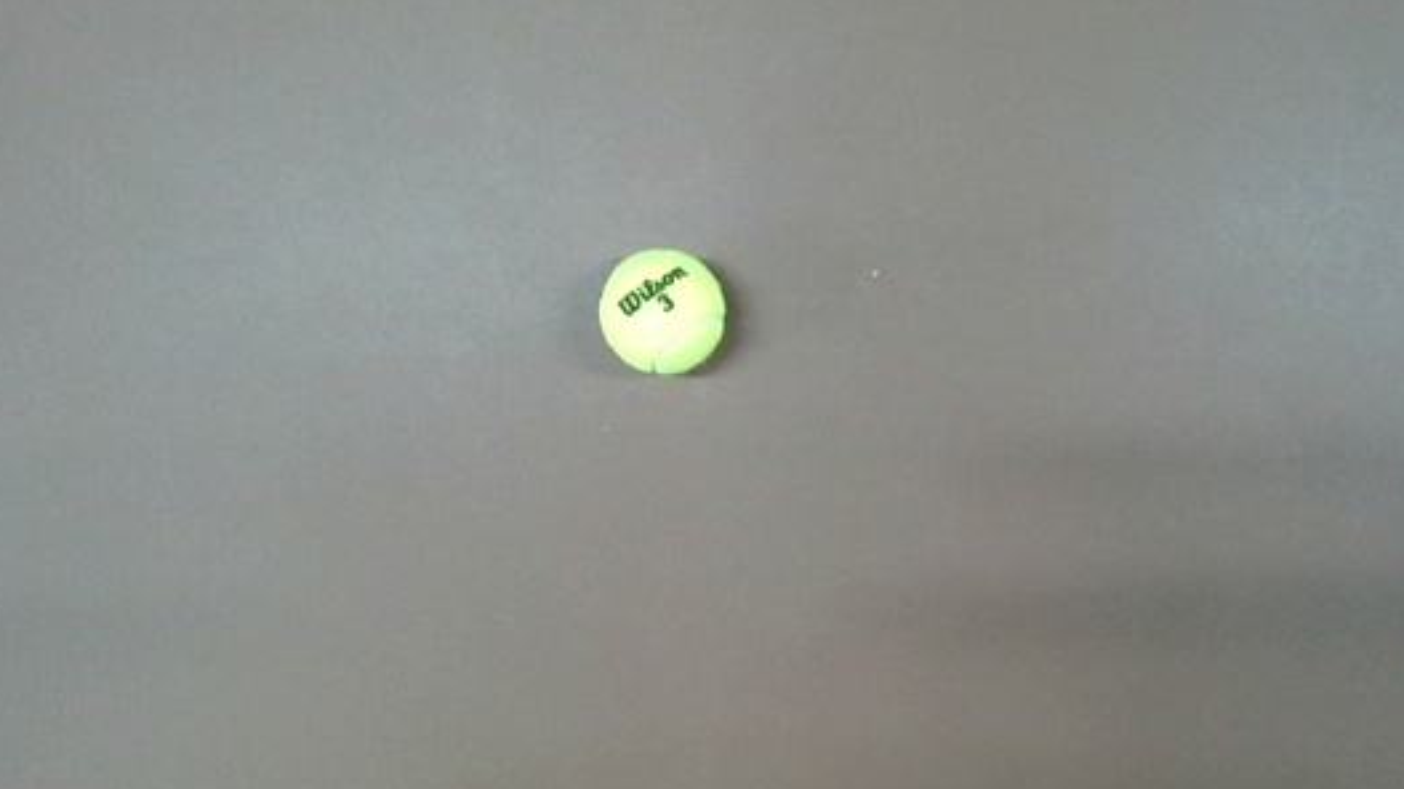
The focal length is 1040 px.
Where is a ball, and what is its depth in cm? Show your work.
Pixel: (662, 315)
Endpoints: (598, 311), (728, 311)
Apparent size = 728 - 598 = 130 px
Actual size: about 7.1 cm
Depth = focal length * actual size / apparent size = 1040 * 7.1 / 130 = 56.8 cm
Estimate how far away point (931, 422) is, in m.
0.618
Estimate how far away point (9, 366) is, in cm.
61.9
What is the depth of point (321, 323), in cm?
61.3
